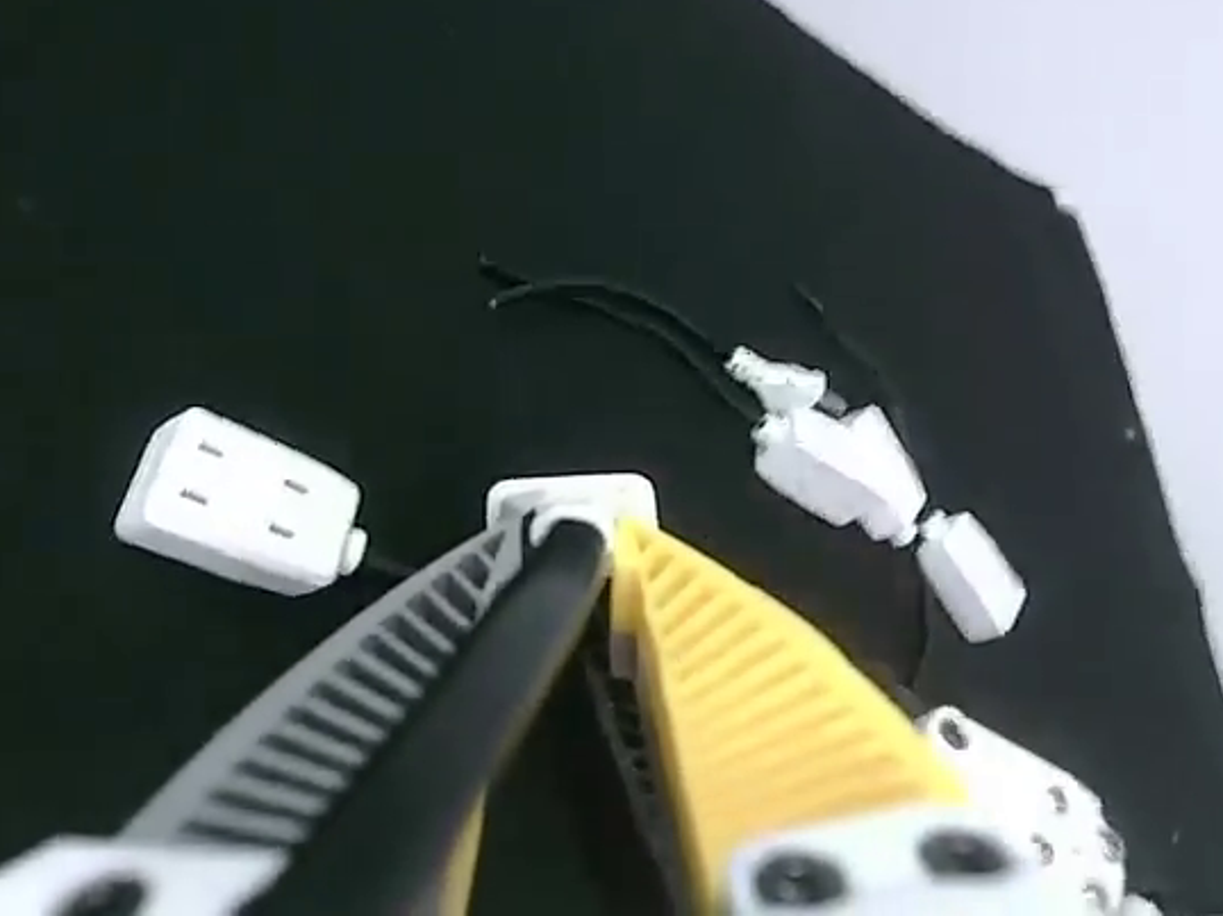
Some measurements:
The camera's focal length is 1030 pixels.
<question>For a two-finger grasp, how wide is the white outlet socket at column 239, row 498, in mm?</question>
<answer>Just about 34 mm.</answer>
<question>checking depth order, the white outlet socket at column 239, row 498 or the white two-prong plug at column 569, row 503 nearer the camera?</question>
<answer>The white two-prong plug is closer to the camera.</answer>
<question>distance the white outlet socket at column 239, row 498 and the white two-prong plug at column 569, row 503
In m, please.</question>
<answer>About 0.143 m, straight-line.</answer>
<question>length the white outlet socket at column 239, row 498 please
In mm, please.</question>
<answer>Probably 59 mm.</answer>
